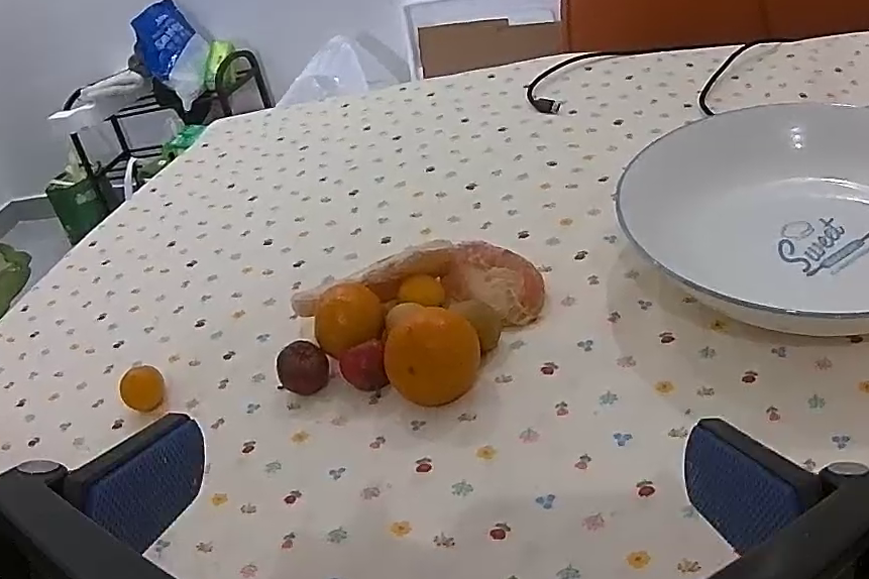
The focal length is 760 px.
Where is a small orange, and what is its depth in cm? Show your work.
Location: (432, 351)
Edge pixels: (432, 308), (432, 407)
Size in pixels = 407 - 308 = 99 px
Real size ≈ 4.2 cm
Depth = focal length · real size / size in pixels = 760 · 4.2 / 99 = 32.2 cm
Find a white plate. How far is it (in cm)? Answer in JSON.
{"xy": [808, 219], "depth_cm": 37.0}
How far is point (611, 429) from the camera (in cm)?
29.1
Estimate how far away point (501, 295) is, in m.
0.37
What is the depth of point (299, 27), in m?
1.99
